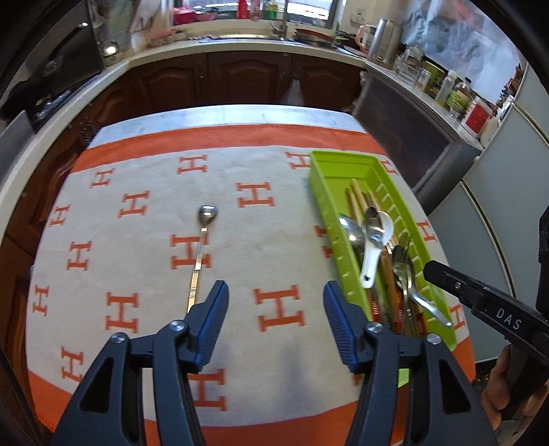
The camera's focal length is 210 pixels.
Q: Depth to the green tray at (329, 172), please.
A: 30.5 centimeters
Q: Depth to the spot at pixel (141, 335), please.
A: 16.7 centimeters
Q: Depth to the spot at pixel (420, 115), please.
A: 52.0 centimeters
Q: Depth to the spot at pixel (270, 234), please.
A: 24.7 centimeters
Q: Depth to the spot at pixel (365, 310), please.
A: 16.5 centimeters
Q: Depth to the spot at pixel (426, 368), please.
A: 4.6 centimeters
